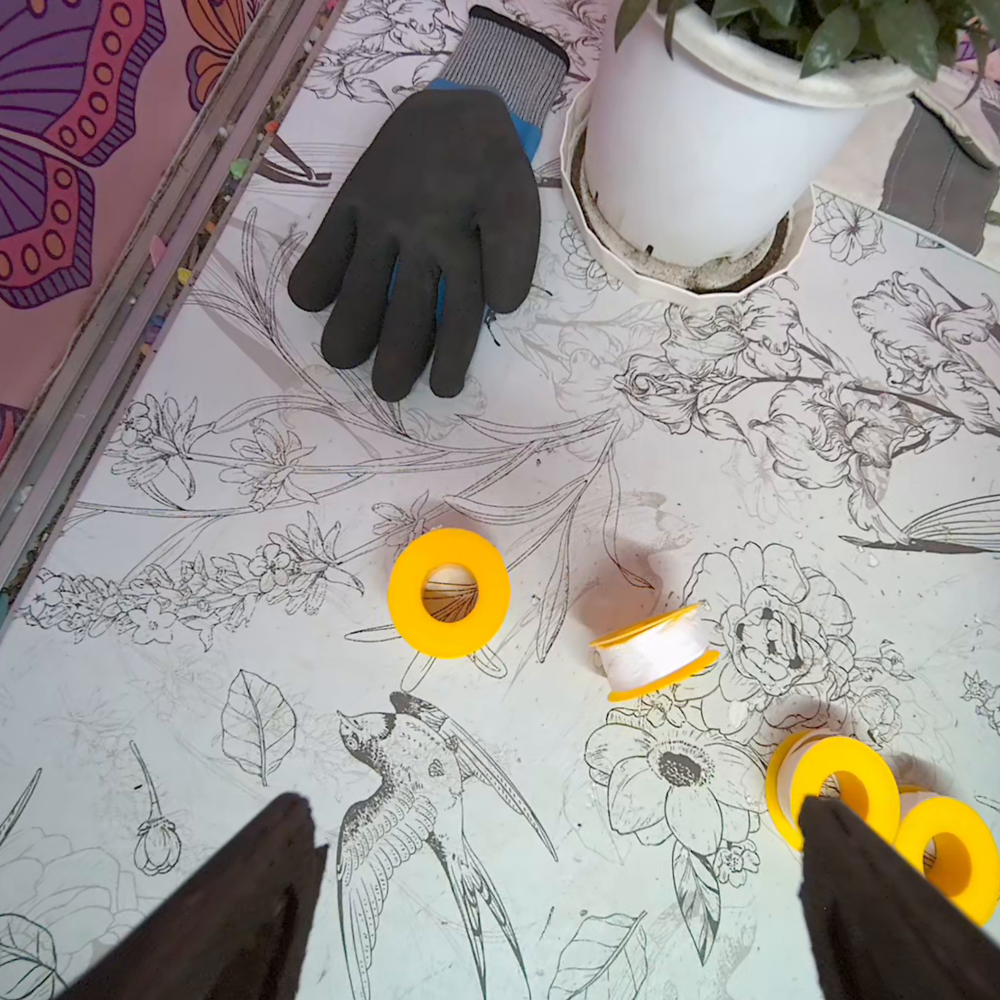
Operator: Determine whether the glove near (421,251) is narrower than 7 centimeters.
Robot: nope
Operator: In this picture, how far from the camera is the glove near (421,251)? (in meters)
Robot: Along the camera's viewing axis, the glove near (421,251) is 0.317 meters out.
